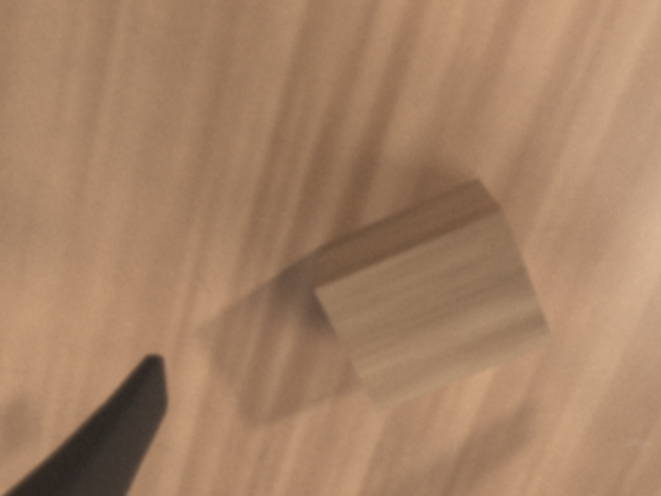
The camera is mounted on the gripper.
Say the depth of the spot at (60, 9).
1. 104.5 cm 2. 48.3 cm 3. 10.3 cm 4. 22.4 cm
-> 3.
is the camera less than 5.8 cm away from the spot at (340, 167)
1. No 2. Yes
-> 1.
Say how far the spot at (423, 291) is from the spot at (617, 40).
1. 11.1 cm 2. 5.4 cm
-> 2.
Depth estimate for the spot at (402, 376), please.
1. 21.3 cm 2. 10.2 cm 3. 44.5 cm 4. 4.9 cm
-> 2.
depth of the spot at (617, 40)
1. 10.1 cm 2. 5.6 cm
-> 1.
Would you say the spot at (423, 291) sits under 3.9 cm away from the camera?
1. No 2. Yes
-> 1.
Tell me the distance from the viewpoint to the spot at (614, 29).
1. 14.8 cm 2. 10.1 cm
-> 2.
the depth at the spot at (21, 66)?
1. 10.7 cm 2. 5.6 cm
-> 1.
